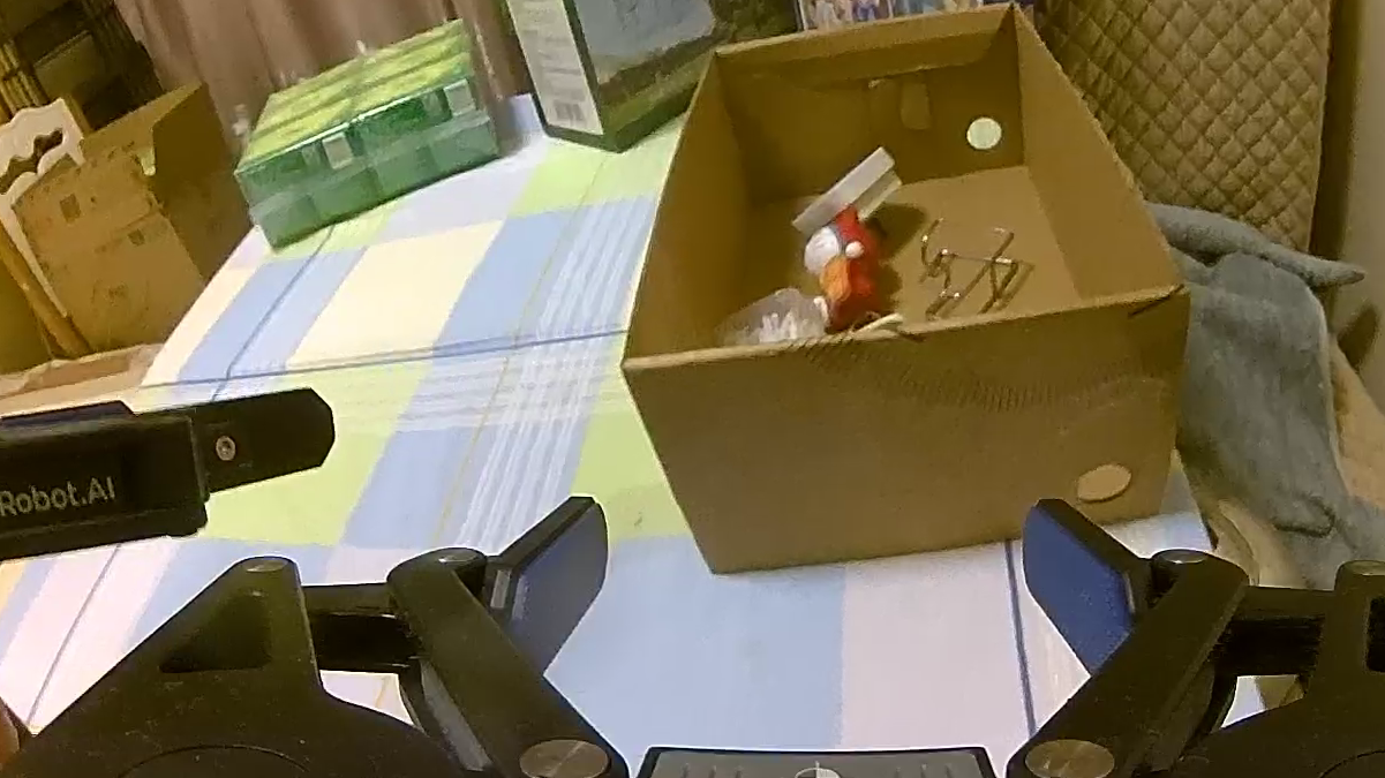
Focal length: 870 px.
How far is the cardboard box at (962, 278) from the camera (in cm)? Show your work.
Physical size ≈ 22.1 cm
Endpoints: (628, 326), (1166, 250)
Size in the image = sqrt((1166 - 628)^2 + (326 - 250)^2) = 543 px
Depth = focal length * physical size / size in the image = 870 * 22.1 / 543 = 35.4 cm
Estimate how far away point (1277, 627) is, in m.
0.077
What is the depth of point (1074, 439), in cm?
33.6
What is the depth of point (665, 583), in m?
0.392
